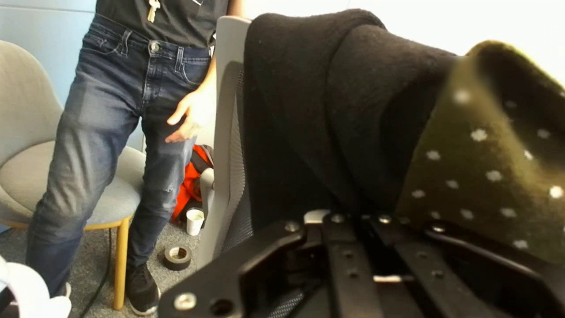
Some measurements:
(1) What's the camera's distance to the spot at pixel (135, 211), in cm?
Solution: Roughly 103 cm from the viewpoint.
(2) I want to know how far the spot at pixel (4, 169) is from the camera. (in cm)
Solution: It's roughly 94 cm from the lens.
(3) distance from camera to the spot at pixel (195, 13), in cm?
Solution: 71 cm or so.
